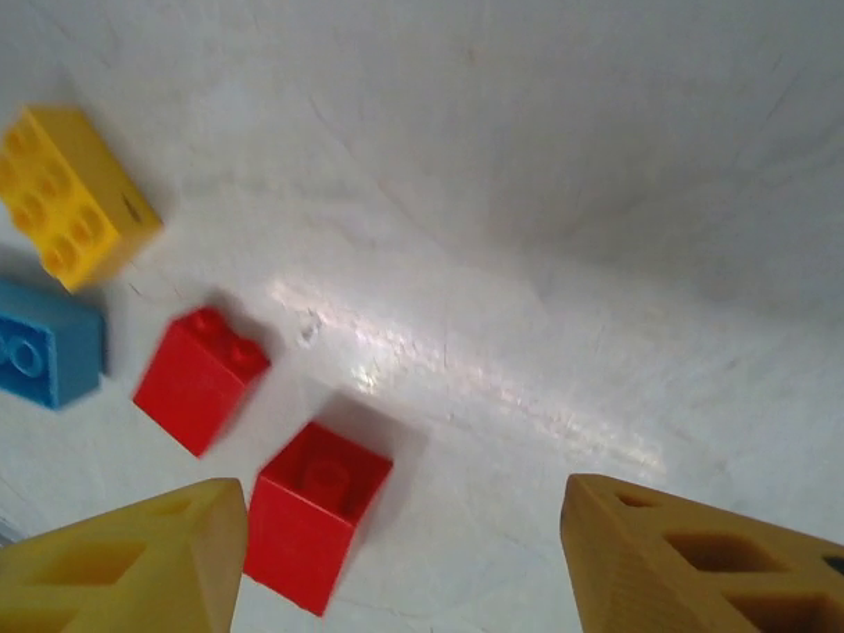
In the image, should the blue studded plastic brick at pixel (31, 342) move up or down to reach the yellow brick at pixel (71, 199)?
A. up
B. down
A
Spatially speaking, is the gripper on the right-hand side of the blue studded plastic brick at pixel (31, 342)?
A. No
B. Yes
B
is the blue studded plastic brick at pixel (31, 342) down or up from the red lego at pixel (314, 493) in the frame
A. up
B. down
A
Should the gripper move to the right or to the left in order to pull away from the red lego at pixel (314, 493)?
A. left
B. right
B
Horizontally in the photo, is the path from the yellow brick at pixel (71, 199) to the red lego at pixel (314, 493) to the right or to the left?
A. left
B. right
B
